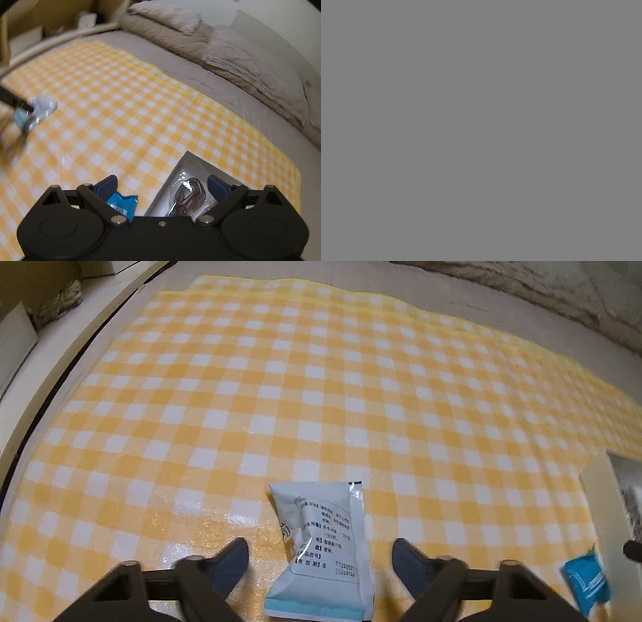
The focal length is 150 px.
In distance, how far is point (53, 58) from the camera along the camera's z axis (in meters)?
0.344

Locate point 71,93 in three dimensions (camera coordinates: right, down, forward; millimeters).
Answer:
(-219, -109, 295)

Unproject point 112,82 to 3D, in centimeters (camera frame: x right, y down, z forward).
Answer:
(-13.9, -15.3, 36.4)

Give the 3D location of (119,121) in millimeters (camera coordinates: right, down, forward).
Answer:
(-92, -38, 300)

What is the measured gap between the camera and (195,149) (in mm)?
307

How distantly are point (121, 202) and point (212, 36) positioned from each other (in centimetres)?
84.8

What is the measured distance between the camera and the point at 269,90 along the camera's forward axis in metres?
0.580

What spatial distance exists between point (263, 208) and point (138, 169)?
212 mm

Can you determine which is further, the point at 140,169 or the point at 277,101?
the point at 277,101

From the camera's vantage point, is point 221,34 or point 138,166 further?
point 221,34

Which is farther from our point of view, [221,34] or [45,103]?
[221,34]

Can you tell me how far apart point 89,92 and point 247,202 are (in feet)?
1.210

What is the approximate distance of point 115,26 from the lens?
2.059ft

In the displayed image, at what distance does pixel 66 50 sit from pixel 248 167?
0.691m

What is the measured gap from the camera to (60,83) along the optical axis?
29.8 centimetres

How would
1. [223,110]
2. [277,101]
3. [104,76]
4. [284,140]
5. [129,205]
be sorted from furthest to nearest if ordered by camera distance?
[277,101] → [284,140] → [223,110] → [104,76] → [129,205]

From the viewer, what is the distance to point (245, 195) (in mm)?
75

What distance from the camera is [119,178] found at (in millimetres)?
226

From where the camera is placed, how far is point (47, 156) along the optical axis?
0.651 feet

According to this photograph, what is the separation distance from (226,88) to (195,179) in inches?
19.13

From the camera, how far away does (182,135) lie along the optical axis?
1.062 feet

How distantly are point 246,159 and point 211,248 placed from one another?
13.78 inches

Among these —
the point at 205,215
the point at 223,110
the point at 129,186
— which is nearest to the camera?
the point at 205,215
